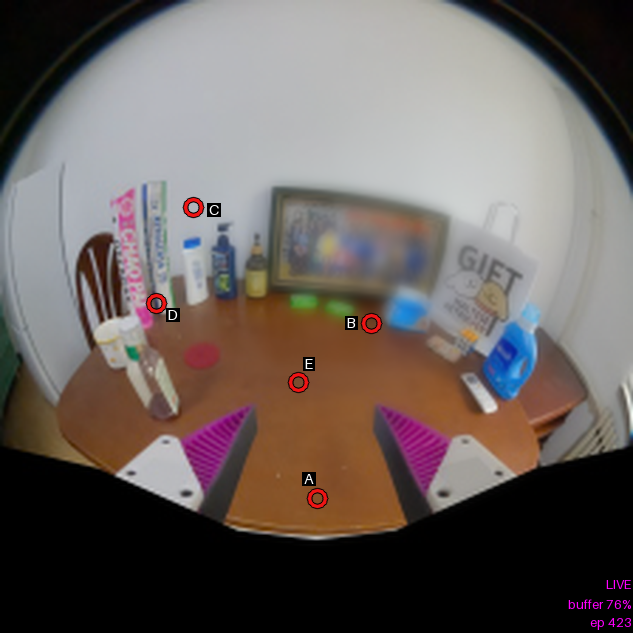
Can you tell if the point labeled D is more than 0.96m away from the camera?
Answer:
Nope
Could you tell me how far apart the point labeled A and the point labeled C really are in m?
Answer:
0.902m
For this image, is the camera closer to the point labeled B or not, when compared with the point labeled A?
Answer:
Nope
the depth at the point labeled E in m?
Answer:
0.493m
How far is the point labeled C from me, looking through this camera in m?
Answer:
0.732m
